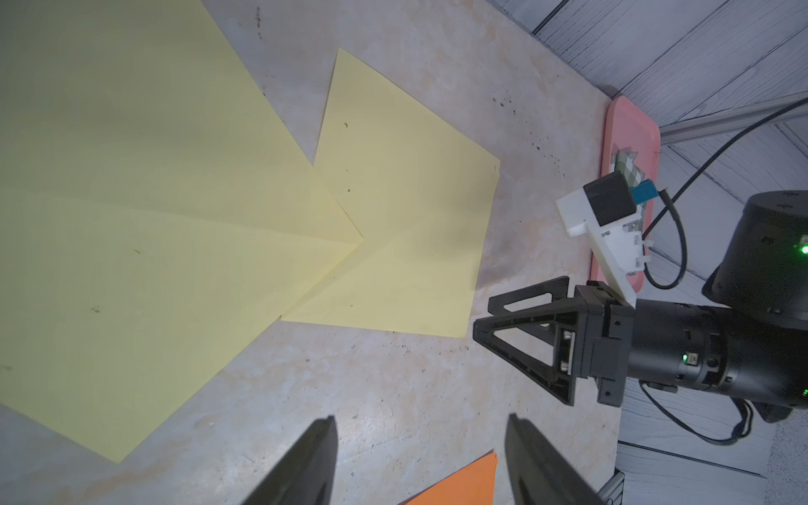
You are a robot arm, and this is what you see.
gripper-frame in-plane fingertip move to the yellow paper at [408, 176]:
0.4 cm left, then 4.1 cm up
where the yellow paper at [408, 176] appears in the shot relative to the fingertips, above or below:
above
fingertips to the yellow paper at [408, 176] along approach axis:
19.5 cm
